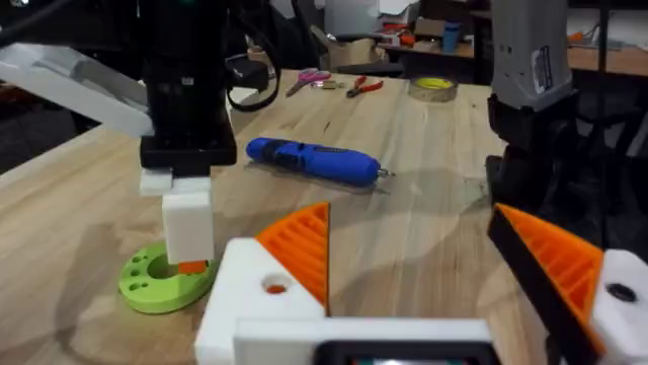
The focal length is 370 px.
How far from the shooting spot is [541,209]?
45.5cm

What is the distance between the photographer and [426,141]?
63.9 cm

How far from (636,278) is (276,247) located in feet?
0.47

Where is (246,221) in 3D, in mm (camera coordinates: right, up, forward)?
(-92, -43, 453)

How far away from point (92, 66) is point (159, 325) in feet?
0.72

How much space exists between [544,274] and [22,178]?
65.8 cm

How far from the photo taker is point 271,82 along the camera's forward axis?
2.989 ft

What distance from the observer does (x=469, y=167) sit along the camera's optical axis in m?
0.56

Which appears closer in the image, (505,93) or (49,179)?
(505,93)

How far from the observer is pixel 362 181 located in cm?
50.1

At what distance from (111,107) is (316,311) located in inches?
8.01

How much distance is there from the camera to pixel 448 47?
1.90 m

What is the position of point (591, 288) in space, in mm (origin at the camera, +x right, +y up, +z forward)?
(105, -39, 143)

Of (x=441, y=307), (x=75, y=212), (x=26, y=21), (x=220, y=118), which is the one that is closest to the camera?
(x=26, y=21)

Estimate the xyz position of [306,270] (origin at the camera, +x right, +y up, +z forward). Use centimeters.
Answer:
(-0.6, -3.4, 15.1)

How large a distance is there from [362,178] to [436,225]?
11.3 cm

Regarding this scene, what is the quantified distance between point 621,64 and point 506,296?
1642 millimetres

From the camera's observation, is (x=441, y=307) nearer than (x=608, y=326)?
No

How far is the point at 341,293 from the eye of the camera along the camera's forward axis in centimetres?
36.0

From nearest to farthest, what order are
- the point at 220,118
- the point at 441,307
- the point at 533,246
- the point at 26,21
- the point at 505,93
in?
the point at 533,246 → the point at 26,21 → the point at 220,118 → the point at 441,307 → the point at 505,93

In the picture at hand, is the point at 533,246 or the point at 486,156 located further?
the point at 486,156

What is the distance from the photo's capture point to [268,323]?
11.5 centimetres

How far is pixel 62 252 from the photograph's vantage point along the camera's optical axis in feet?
1.34
